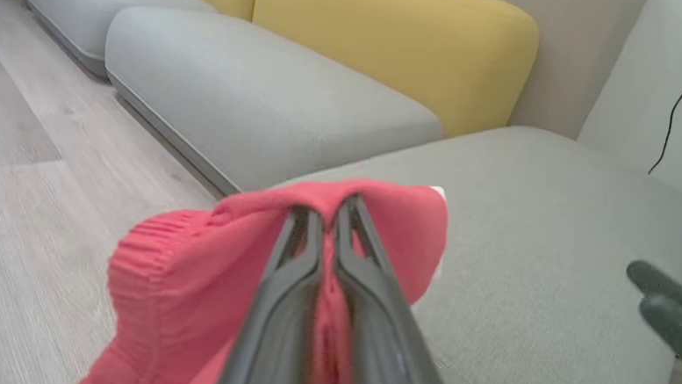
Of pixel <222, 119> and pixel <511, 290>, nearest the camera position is pixel <511, 290>.
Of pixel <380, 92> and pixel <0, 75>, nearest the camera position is pixel <380, 92>.
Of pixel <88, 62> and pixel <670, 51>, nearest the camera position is pixel <670, 51>.
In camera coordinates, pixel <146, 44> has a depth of 1.32 m.
